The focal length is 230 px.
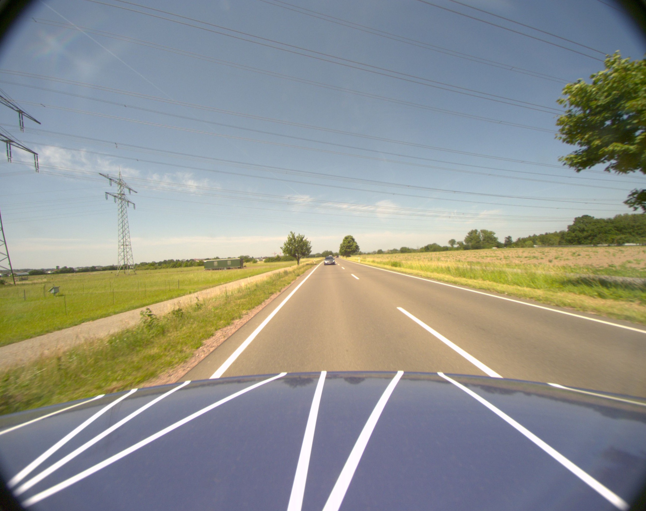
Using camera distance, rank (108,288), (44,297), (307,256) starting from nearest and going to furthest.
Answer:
(44,297)
(108,288)
(307,256)

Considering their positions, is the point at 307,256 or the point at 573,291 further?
the point at 307,256

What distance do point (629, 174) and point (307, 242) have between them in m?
37.8

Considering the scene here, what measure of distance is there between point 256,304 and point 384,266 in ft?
71.7

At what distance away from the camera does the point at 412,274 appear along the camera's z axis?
17.0 m

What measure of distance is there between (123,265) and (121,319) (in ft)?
254

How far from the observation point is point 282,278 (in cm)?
1861

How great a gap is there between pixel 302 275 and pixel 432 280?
37.0 feet

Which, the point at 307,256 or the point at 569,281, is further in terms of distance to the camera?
the point at 307,256

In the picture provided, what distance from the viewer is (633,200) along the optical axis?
6.84 meters

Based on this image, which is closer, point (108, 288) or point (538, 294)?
point (538, 294)

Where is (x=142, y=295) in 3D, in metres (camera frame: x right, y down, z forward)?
(-15.74, 3.21, 19.62)

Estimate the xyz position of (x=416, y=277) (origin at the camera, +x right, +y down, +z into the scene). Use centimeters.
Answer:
(619, 130, 1521)

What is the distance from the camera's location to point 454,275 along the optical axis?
14442mm

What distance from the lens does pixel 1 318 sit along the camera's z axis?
12.8m

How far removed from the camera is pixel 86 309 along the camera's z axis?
14268 mm

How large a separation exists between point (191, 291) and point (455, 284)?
783 inches

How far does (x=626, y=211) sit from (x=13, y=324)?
24634mm

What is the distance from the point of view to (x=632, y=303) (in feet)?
19.7

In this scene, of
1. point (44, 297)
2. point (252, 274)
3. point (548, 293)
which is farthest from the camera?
point (252, 274)

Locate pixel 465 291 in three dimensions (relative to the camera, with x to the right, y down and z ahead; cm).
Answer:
(584, 138, 935)

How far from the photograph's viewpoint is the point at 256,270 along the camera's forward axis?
149 ft

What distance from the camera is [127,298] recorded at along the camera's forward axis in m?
17.8
